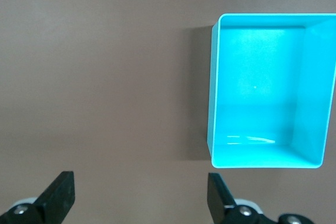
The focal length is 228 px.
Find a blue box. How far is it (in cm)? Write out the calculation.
Pixel: (315, 100)
Opposite edges: (271, 168), (278, 13)
Size in the image = sqrt((278 - 271)^2 + (168 - 13)^2) = 155 px
True size ≈ 31.9 cm
Distance from the camera = focal length * true size / size in the image = 228 * 31.9 / 155 = 46.9 cm
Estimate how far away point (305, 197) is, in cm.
61.4
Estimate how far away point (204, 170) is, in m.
0.602
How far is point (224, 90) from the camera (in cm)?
56.2
